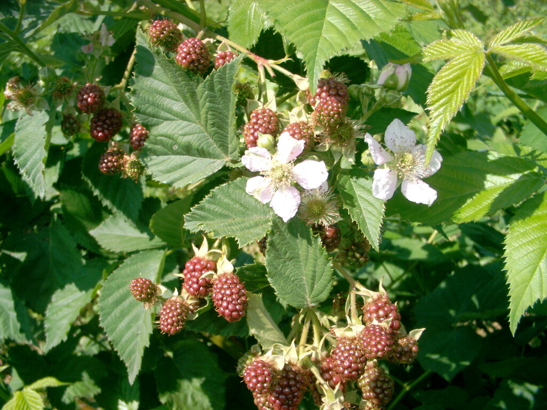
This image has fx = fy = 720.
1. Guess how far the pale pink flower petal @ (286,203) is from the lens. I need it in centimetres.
It's about 29 centimetres away.
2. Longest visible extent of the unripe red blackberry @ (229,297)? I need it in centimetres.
Approximately 2 centimetres.
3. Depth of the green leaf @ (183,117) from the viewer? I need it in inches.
That's 13 inches.
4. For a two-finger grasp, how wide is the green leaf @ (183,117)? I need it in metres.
My estimate is 0.04 metres.
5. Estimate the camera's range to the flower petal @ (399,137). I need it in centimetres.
It's about 30 centimetres away.
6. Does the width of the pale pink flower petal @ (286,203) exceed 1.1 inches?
no
